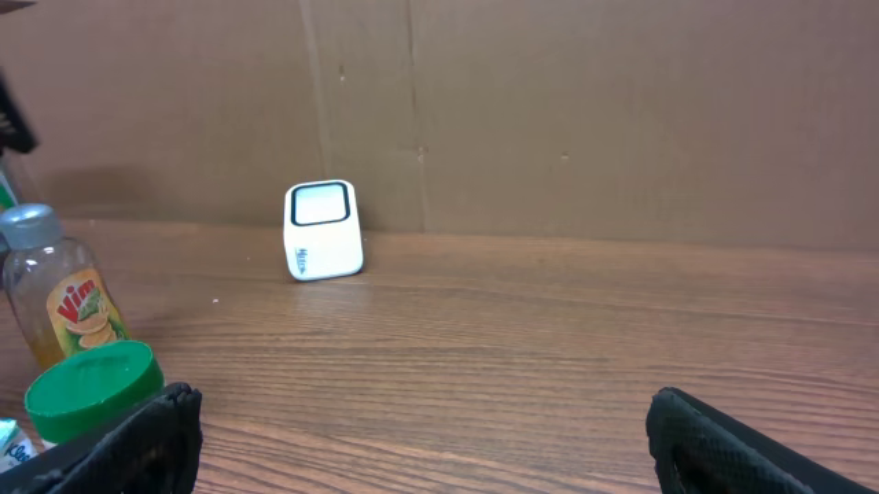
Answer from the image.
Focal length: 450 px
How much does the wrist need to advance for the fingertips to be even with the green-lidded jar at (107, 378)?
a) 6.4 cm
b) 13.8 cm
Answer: b
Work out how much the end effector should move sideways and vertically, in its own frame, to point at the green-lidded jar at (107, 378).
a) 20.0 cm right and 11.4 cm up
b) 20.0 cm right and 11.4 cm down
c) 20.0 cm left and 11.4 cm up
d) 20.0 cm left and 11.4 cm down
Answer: d
